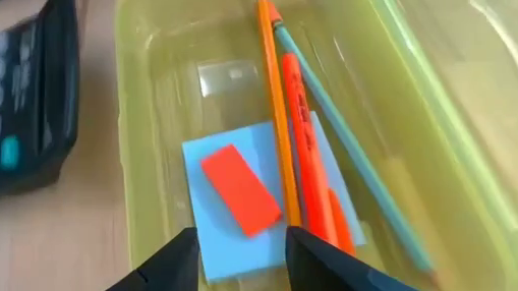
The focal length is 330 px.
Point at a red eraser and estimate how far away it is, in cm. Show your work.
Pixel: (239, 188)
Edge pixels: (216, 151), (267, 228)
Apparent size = √((267 − 216)² + (228 − 151)²) = 92 px
Actual size ≈ 4.7 cm
Depth = focal length × actual size ÷ apparent size = 330 × 4.7 ÷ 92 = 16.9 cm
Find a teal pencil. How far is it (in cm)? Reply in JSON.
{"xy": [352, 153], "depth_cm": 16.6}
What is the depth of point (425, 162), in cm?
16.2
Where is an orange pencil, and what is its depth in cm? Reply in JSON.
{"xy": [276, 92], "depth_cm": 17.8}
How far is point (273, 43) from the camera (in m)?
0.19
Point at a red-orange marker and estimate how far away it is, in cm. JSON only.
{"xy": [311, 174], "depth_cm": 15.2}
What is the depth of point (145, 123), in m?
0.20
